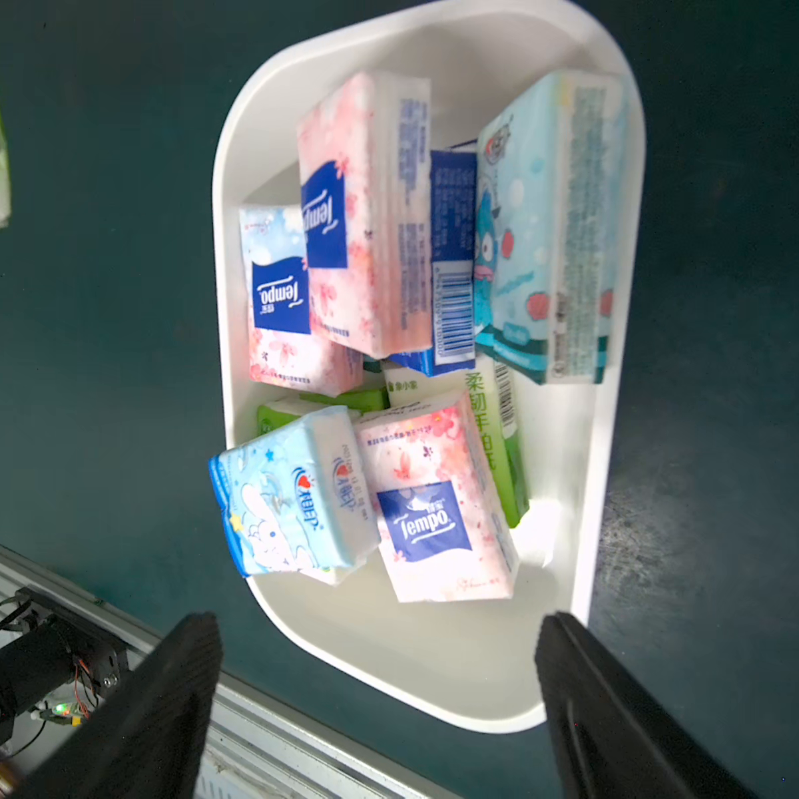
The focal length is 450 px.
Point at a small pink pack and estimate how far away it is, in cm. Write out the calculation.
Position in the image: (449, 553)
Edge pixels: (410, 405), (461, 600)
Size in the image = sqrt((461 - 410)**2 + (600 - 405)**2) = 202 px
Actual size ~ 7.8 cm
Depth = focal length * actual size / size in the image = 450 * 7.8 / 202 = 17.4 cm
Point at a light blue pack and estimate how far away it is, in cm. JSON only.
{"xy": [551, 148], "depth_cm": 11.6}
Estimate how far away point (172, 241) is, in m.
0.313
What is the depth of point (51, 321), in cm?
40.4
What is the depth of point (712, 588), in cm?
19.0
